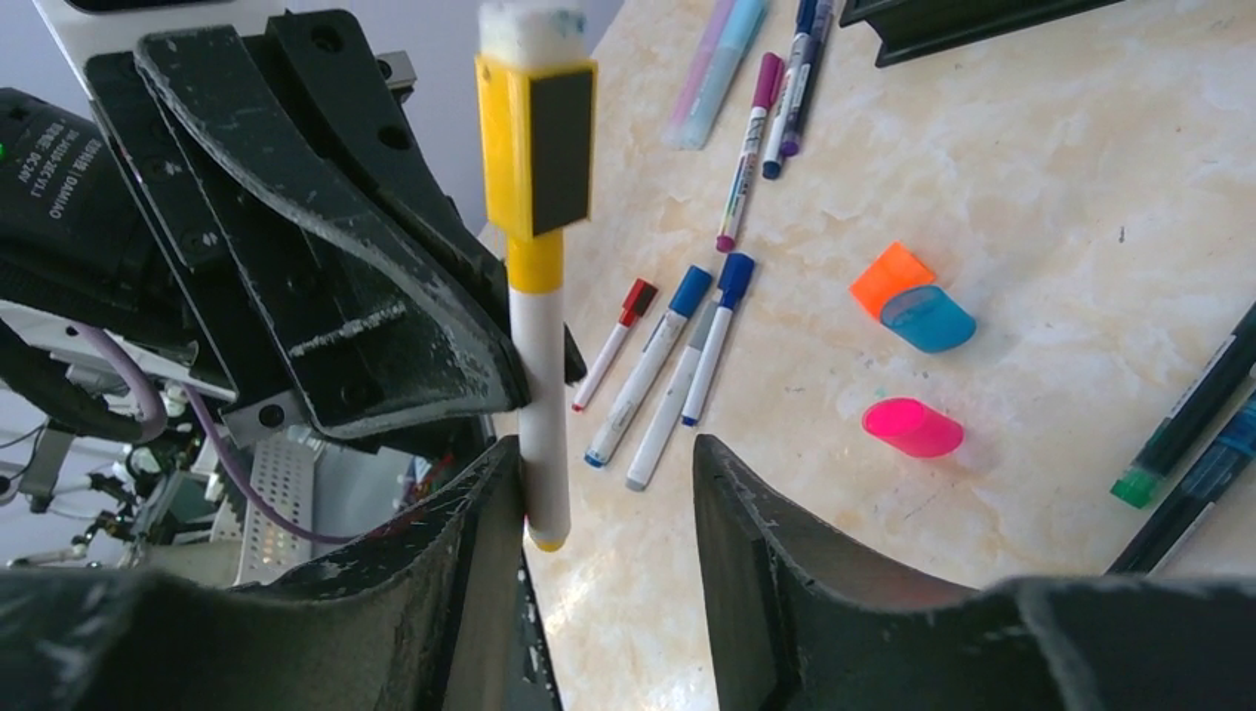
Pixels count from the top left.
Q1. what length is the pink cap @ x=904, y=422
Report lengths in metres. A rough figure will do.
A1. It comes to about 0.04 m.

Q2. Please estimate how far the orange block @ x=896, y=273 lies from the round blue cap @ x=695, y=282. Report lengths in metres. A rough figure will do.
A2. I'd say 0.14 m.

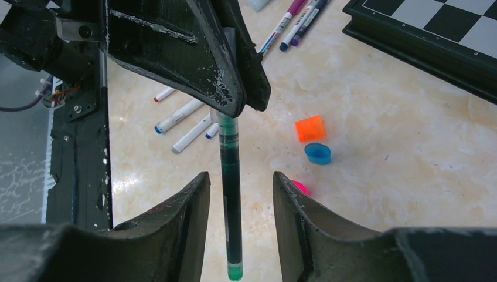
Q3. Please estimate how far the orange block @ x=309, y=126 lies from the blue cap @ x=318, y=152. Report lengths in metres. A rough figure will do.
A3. I'd say 0.04 m.

